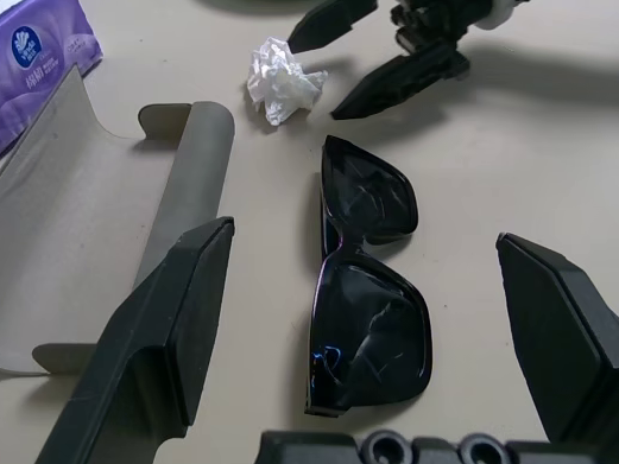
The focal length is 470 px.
How far off is pixel (x=285, y=300) from whoever took this picture in centimeters? Roughly is fine. Return JSON. Answer: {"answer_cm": 22}
Can you measure pixel (x=29, y=351) to pixel (x=25, y=126) in centimeters? Roughly is fine. Return JSON. Answer: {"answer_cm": 16}
How far is pixel (x=264, y=93) from me, looking through this camera in centimeters? Roughly is fine. Return JSON. Answer: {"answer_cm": 30}
Find the depth of pixel (x=29, y=351). Use centimeters. Roughly is fine. Return JSON. Answer: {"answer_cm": 21}
How much distance lies between pixel (x=418, y=337) and pixel (x=35, y=159), point to point in centimeters? Roughly is fine. Return JSON. Answer: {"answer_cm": 20}
In three-dimensional space, how far apart are pixel (x=285, y=300) and pixel (x=425, y=335) in centimeters? Roughly is fine. Return JSON. Answer: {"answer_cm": 7}
Which one is closer up, pixel (x=25, y=126) or pixel (x=425, y=335)? Return JSON. Answer: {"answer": "pixel (x=425, y=335)"}
